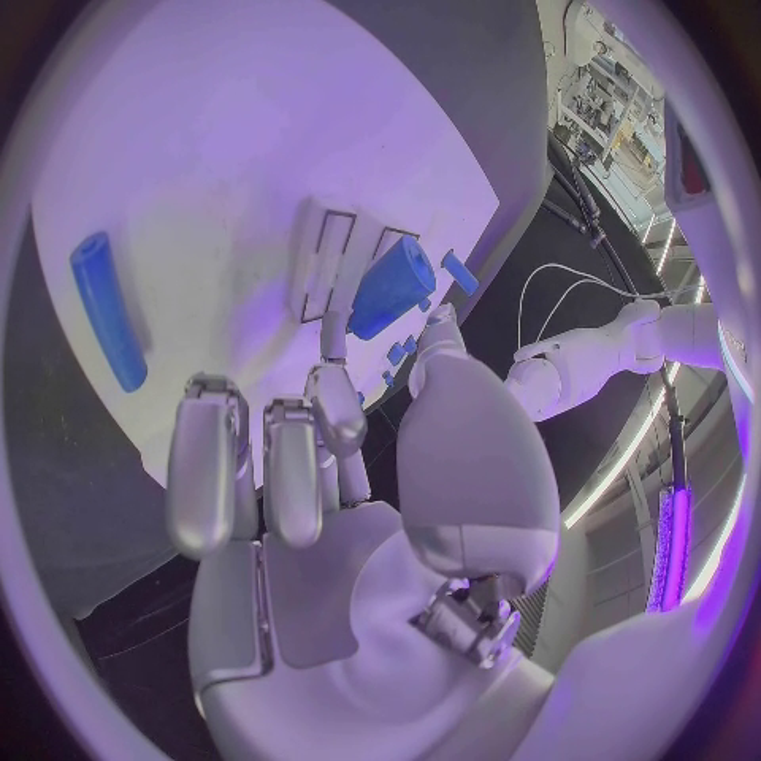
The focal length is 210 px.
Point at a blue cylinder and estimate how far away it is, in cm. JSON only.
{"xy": [392, 286], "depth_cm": 11.5}
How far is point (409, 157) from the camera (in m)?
0.100
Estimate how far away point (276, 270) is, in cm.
9.7
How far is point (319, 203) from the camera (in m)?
0.083
